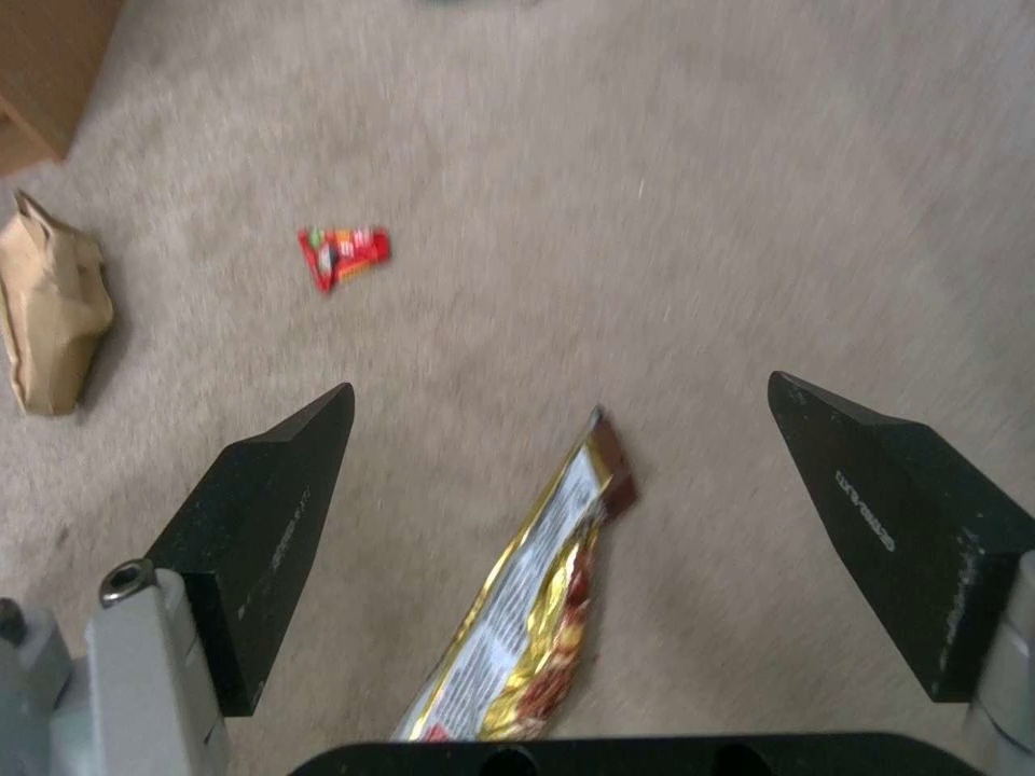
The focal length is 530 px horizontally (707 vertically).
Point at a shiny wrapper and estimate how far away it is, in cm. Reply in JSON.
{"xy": [528, 614], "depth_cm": 29.0}
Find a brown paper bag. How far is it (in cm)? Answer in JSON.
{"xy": [49, 306], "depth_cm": 42.9}
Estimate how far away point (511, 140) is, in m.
0.446
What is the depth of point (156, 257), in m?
0.505
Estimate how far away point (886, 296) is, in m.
0.319
